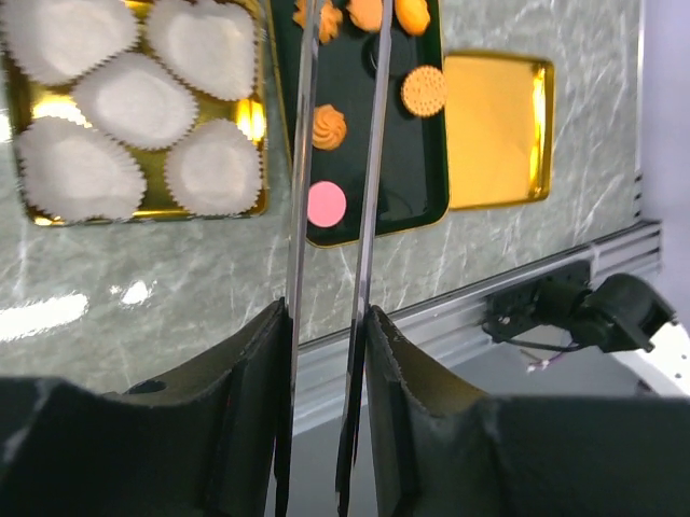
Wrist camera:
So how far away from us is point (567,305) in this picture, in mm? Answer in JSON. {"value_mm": 529}
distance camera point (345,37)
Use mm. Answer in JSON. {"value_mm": 404}
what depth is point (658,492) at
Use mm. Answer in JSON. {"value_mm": 30}
